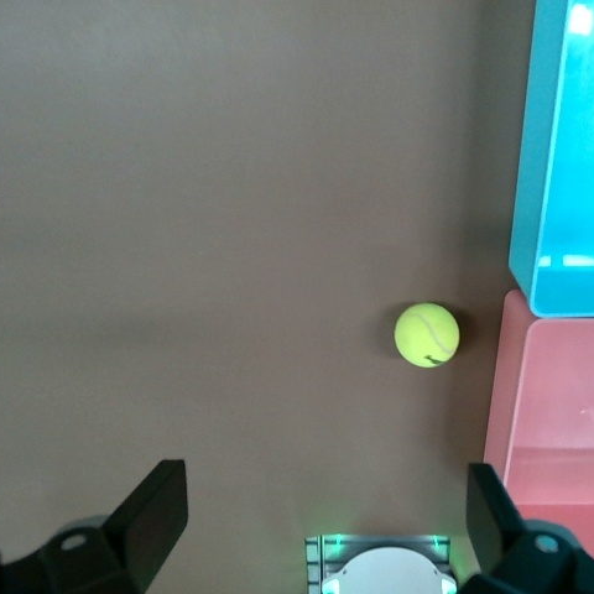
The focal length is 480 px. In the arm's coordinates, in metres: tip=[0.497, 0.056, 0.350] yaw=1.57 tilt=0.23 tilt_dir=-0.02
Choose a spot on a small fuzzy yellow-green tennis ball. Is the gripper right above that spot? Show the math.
Small fuzzy yellow-green tennis ball: pixel (427, 328)
Going straight down, the gripper lands at: (349, 242)
Offset right in the image ≈ 0.077 m
Offset up in the image ≈ -0.080 m
Image right, in the arm's axes = (cos(yaw), sin(yaw)) = (cos(1.57), sin(1.57)) = (0.001, 1.000)
Image up, in the arm's axes = (-sin(yaw), cos(yaw)) = (-1.000, 0.001)
Move = offset right × image right + offset up × image up = 0.077 × (0.001, 1.000) + (-0.080) × (-1.000, 0.001) = (0.080, 0.077) m
Goal = tip + move = (0.497, 0.056) + (0.080, 0.077) = (0.577, 0.133) m
Length of the move = √(0.080² + 0.077²) = 0.111 m
Lined up (within 0.02 m)? 0.111 ≥ 0.02, so no
